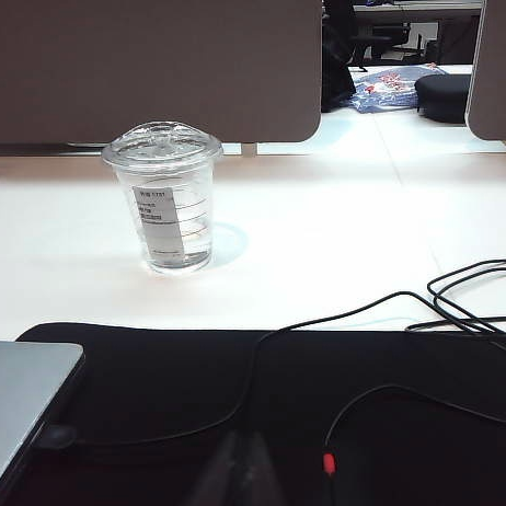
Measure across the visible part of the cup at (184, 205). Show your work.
Actual size ≈ 12.9 cm
Edge pixels: (149, 123), (208, 261)
Size in pixels = sqrt((208 - 149)^2 + (261 - 123)^2) = 150 px
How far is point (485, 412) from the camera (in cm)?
29.2
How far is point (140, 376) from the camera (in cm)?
32.2
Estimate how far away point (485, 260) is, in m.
0.456
